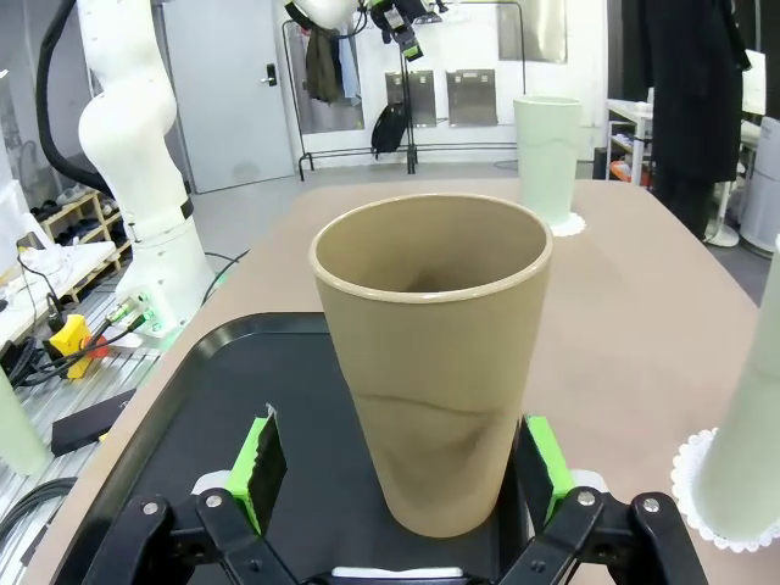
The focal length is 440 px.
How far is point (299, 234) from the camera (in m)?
0.57
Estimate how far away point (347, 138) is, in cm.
377.5
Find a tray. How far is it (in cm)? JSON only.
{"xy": [196, 421], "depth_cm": 30.1}
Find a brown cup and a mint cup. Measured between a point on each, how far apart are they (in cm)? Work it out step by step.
Brown cup: pixel (429, 354), depth ≈ 13.0 cm
Mint cup: pixel (750, 452), depth ≈ 15.5 cm
Offset across the image ≈ 17.2 cm
Depth offset = 15.5 - 13.0 = 2.5 cm
Straight-line distance = √(offset across the image² + depth offset²) = √(17.2² + 2.5²) = 17.4 cm
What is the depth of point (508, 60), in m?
3.22
